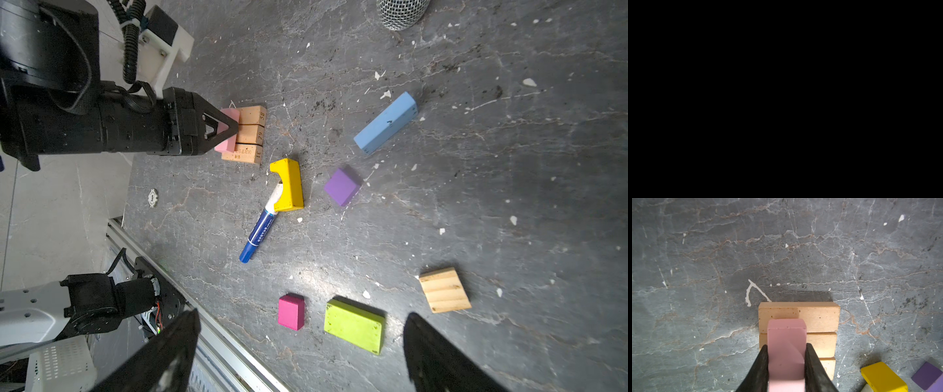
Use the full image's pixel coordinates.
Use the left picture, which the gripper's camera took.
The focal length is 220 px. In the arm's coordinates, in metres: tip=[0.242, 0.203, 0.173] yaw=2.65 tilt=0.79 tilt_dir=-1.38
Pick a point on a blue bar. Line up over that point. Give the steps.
Blue bar: pixel (386, 121)
Spot straight below the gripper: (381, 263)
Gap right in the picture ~ 0.018 m
Gap up in the picture ~ 0.128 m
Picture right, in the arm's axes = (cos(yaw), sin(yaw)) = (cos(2.65), sin(2.65)) = (-0.882, 0.472)
Picture up, in the arm's axes = (-sin(yaw), cos(yaw)) = (-0.472, -0.882)
Move = gap right * picture right + gap up * picture up = 0.018 * (-0.882, 0.472) + 0.128 * (-0.472, -0.882) = (-0.076, -0.104) m
New position = tip + move = (0.242, 0.203) + (-0.076, -0.104) = (0.166, 0.099) m
Length of the move = sqrt((-0.076)**2 + (-0.104)**2) = 0.129 m
Lined up before the move (within 0.02 m)? 0.129 >= 0.02, so no
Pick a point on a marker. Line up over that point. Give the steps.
Marker: pixel (260, 230)
Spot straight below the gripper: (381, 263)
Gap right in the picture ~ -0.153 m
Gap up in the picture ~ 0.030 m
Picture right, in the arm's axes = (cos(yaw), sin(yaw)) = (cos(2.65), sin(2.65)) = (-0.882, 0.472)
Picture up, in the arm's axes = (-sin(yaw), cos(yaw)) = (-0.472, -0.882)
Move = gap right * picture right + gap up * picture up = -0.153 * (-0.882, 0.472) + 0.030 * (-0.472, -0.882) = (0.121, -0.099) m
New position = tip + move = (0.242, 0.203) + (0.121, -0.099) = (0.363, 0.104) m
Length of the move = sqrt(0.121**2 + (-0.099)**2) = 0.156 m
Lined up before the move (within 0.02 m)? 0.156 >= 0.02, so no
